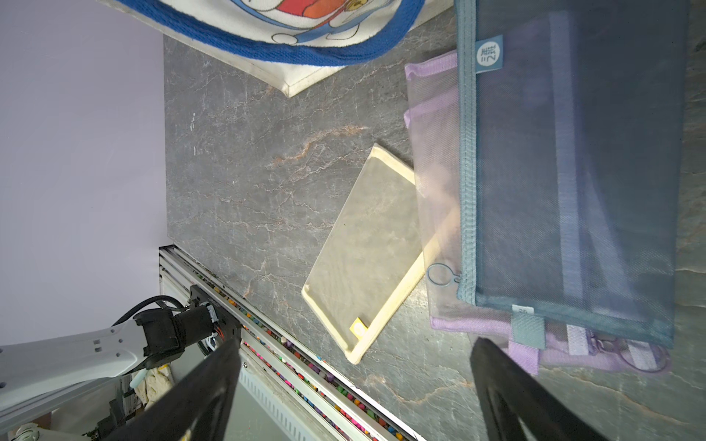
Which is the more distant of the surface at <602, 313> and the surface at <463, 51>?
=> The surface at <463, 51>
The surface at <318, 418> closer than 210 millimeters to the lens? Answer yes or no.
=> No
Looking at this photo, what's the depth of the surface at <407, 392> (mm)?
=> 272 millimeters
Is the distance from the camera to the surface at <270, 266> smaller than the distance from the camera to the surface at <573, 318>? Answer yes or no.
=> No
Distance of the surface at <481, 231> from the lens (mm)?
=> 213 millimeters
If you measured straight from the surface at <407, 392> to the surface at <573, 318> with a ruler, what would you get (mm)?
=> 175 millimeters
